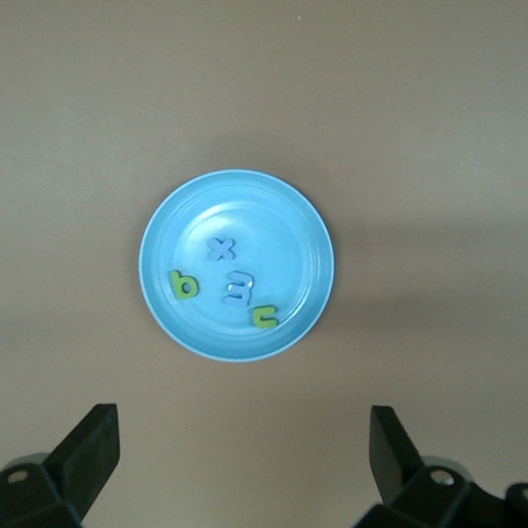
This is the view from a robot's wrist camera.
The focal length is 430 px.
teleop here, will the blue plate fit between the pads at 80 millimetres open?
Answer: no
